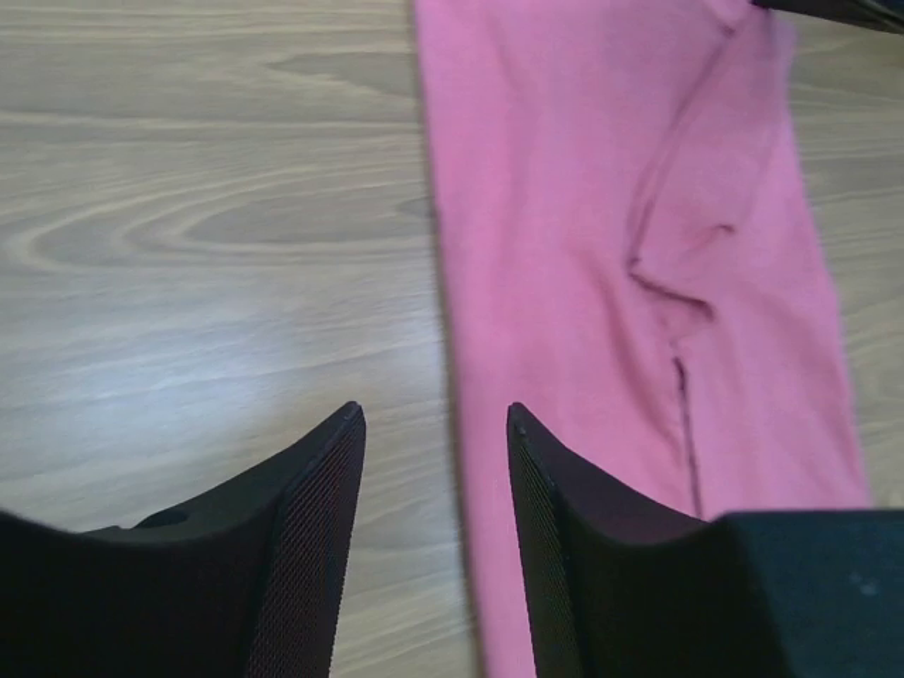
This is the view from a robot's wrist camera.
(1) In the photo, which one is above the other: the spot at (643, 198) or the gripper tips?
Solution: The spot at (643, 198).
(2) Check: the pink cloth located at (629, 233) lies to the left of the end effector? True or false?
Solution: False.
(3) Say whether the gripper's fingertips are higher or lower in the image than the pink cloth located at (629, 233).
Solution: Lower.
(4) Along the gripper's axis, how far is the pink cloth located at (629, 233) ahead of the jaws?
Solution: About 0.154 meters.
